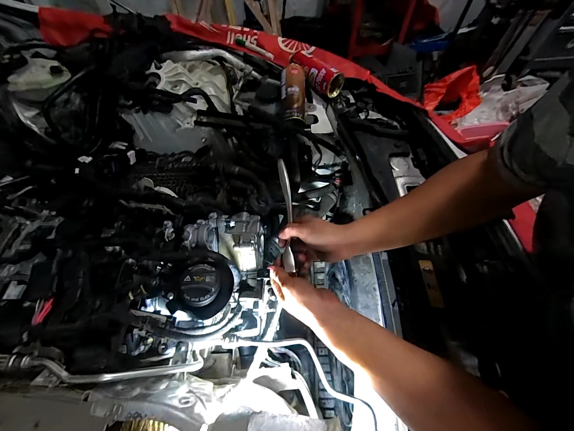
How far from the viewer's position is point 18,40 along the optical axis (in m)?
0.831

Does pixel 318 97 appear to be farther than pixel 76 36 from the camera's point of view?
No

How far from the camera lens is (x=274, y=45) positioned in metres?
0.827

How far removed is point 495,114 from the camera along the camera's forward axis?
2021 millimetres

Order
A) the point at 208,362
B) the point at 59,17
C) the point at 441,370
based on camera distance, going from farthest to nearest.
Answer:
1. the point at 59,17
2. the point at 208,362
3. the point at 441,370

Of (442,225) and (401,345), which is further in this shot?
(442,225)

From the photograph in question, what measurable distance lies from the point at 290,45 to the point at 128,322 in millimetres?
908

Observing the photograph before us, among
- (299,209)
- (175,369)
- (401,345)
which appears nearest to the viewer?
(401,345)

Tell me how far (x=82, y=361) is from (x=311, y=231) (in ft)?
1.055

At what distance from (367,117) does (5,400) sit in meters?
0.837

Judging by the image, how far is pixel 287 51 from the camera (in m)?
0.819

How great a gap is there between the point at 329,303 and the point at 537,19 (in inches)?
101.79

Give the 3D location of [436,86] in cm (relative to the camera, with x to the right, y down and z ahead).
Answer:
(123.2, -106.1, 201.0)

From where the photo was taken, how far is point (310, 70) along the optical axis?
666 millimetres

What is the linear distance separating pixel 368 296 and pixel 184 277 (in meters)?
0.320

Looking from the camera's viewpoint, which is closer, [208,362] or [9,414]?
[9,414]

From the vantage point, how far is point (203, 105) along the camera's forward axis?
0.698 m

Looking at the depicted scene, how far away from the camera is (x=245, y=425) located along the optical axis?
26.3 centimetres

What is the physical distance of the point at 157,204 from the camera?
0.498 meters

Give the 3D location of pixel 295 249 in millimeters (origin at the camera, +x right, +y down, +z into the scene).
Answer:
(14, 57, 407)

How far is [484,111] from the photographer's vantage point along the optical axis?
6.583 ft

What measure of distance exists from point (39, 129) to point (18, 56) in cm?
16.0

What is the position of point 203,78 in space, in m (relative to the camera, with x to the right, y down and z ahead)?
(-0.242, -0.397, 0.706)
